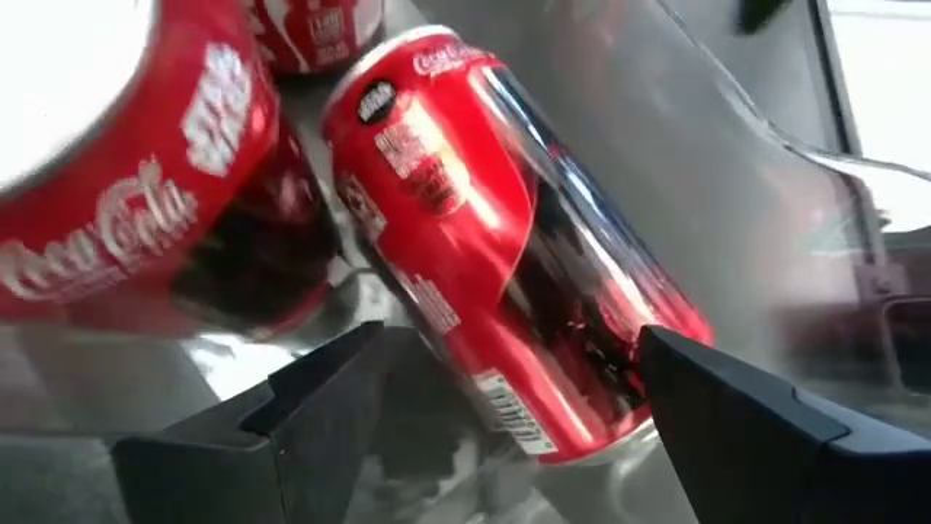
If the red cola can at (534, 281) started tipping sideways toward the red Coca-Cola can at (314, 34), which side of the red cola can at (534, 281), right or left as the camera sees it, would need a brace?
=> left
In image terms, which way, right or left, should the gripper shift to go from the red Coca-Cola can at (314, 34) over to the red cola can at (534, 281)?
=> right
